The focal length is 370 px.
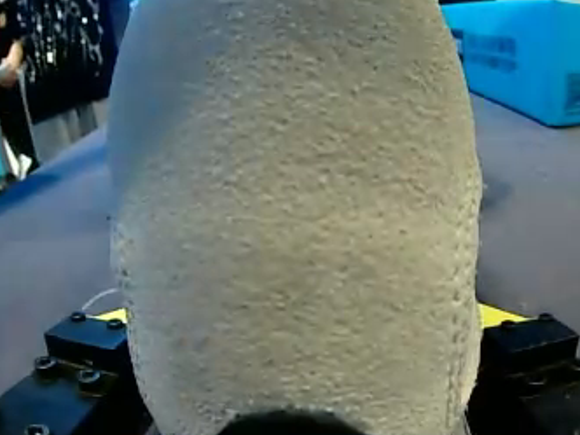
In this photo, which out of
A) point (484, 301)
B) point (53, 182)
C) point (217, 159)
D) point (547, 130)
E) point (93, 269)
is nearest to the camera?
point (217, 159)

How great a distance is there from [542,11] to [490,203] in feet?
0.831

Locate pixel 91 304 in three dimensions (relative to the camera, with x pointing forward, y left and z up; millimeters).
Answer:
(174, 106, -50)

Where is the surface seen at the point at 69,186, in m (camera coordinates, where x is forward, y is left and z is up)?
(0.343, 0.237, 0.025)

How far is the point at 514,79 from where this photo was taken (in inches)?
14.49

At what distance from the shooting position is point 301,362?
52 mm

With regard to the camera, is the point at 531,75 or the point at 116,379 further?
the point at 531,75

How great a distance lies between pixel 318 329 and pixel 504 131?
0.361m

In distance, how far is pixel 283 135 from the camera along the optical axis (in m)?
0.051

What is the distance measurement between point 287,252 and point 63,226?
0.277m

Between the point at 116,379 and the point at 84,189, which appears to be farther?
the point at 84,189

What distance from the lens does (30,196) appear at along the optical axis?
0.329 meters

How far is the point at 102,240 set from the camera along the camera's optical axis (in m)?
0.236

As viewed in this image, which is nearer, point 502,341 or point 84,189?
point 502,341

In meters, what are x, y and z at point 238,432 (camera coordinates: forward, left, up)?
(0.052, 0.009, -0.035)

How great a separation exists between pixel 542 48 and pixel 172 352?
42.8 centimetres

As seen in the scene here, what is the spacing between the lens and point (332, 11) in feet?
0.160

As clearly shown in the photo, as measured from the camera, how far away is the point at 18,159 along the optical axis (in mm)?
2175

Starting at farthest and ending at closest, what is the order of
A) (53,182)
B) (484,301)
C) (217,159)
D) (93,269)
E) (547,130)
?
1. (53,182)
2. (547,130)
3. (93,269)
4. (484,301)
5. (217,159)

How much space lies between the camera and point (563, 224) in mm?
176

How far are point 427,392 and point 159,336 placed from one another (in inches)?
1.76

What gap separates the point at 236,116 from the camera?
5.1 cm

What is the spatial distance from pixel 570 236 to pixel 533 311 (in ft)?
0.228
